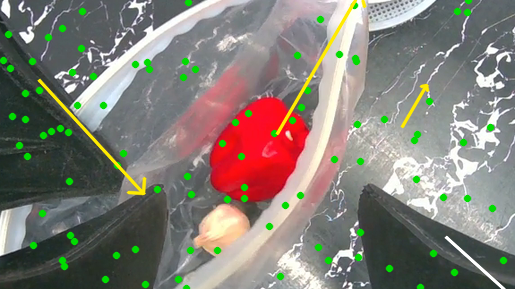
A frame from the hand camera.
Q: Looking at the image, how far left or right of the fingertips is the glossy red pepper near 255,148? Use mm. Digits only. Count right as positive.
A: -5
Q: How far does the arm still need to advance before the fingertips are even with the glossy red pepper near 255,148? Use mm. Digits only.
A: 114
